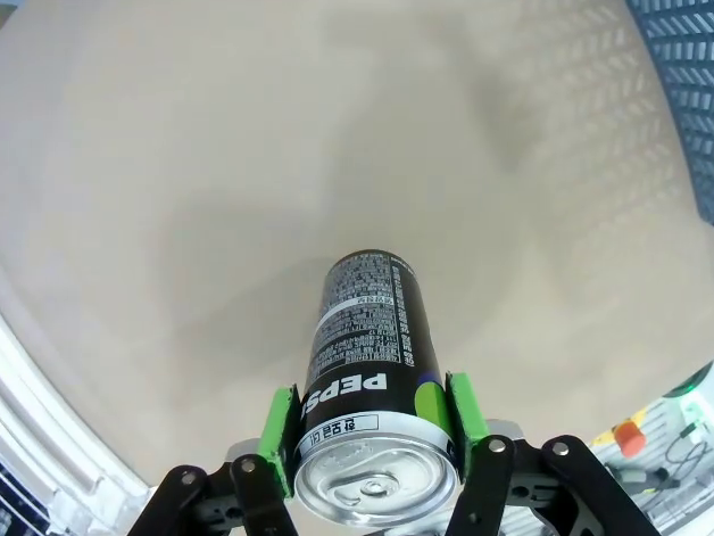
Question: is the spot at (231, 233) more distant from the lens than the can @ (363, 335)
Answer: Yes

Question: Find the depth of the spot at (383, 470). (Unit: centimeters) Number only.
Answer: 11.4

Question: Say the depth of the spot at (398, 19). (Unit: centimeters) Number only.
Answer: 21.1

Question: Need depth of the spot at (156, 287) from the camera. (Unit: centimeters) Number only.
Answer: 27.5

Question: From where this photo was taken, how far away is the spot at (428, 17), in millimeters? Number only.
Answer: 211

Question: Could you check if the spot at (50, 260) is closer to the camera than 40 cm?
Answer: Yes

